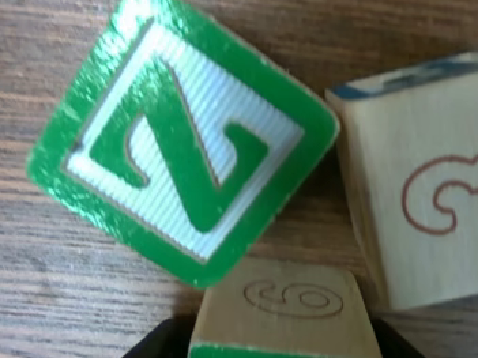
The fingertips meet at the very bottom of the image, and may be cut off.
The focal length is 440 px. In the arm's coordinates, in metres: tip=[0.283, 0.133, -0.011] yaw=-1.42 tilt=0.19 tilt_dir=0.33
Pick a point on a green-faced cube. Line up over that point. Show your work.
Green-faced cube: at (188, 136)
Spot straight below the gripper: (274, 334)
Offset right in the picture ≈ -0.010 m
Offset up in the picture ≈ 0.048 m
Picture right, in the arm's axes = (cos(yaw), sin(yaw)) = (cos(-1.42), sin(-1.42)) = (0.150, -0.989)
Picture up, in the arm's axes = (-sin(yaw), cos(yaw)) = (0.989, 0.150)
Move = offset right × picture right + offset up × picture up = -0.010 × (0.150, -0.989) + 0.048 × (0.989, 0.150) = (0.046, 0.017) m
Goal = tip + move = (0.283, 0.133) + (0.046, 0.017) = (0.329, 0.150) m
Distance to move = √(0.046² + 0.017²) = 0.049 m
Lined up to begin with (within 0.02 m)? 0.049 ≥ 0.02, so no
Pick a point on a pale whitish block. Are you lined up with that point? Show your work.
Pale whitish block: at (463, 143)
Spot straight below the gripper: (274, 334)
Offset right in the picture ≈ 0.024 m
Offset up in the picture ≈ 0.048 m
Picture right, in the arm's axes = (cos(yaw), sin(yaw)) = (cos(-1.42), sin(-1.42)) = (0.150, -0.989)
Picture up, in the arm's axes = (-sin(yaw), cos(yaw)) = (0.989, 0.150)
Move = offset right × picture right + offset up × picture up = 0.024 × (0.150, -0.989) + 0.048 × (0.989, 0.150) = (0.051, -0.017) m
Goal = tip + move = (0.283, 0.133) + (0.051, -0.017) = (0.334, 0.116) m
Distance to move = √(0.051² + (-0.017)²) = 0.054 m
Lined up (within 0.02 m)? 0.054 ≥ 0.02, so no
